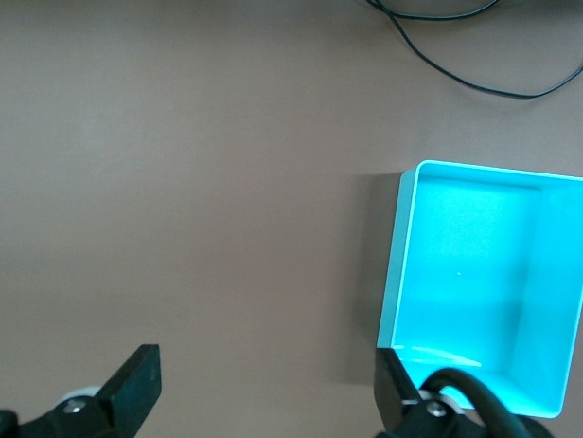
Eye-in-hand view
Q: Give me the range from the camera to the brown table at (179, 181).
a: 919 mm
b: 560 mm
A: b
Q: Point (392, 415) — depth?
a: 120 mm
b: 60 mm
A: a
Q: Determine the distance from the brown table at (179, 181) to point (573, 251).
a: 1229 mm
b: 126 mm
c: 575 mm
d: 269 mm
A: c
